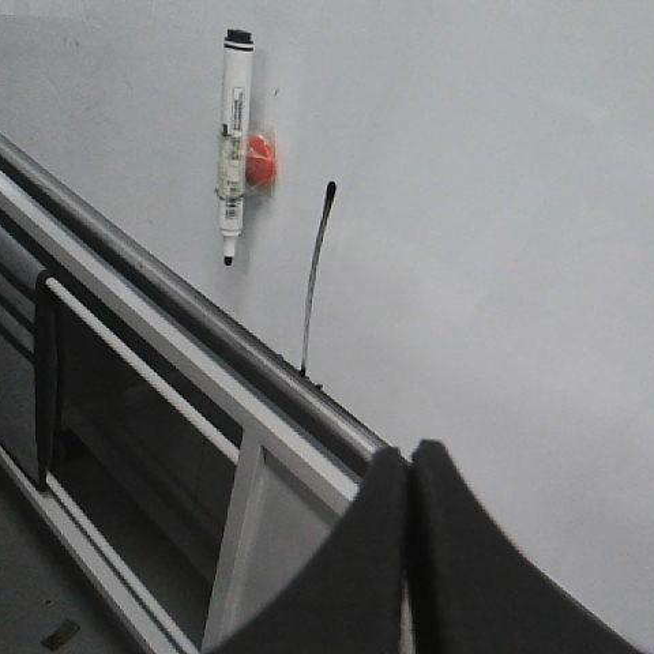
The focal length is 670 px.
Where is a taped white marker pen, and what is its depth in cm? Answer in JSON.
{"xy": [237, 44], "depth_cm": 35.4}
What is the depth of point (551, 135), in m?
0.283
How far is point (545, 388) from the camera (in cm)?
31.6
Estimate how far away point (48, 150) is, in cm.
56.3
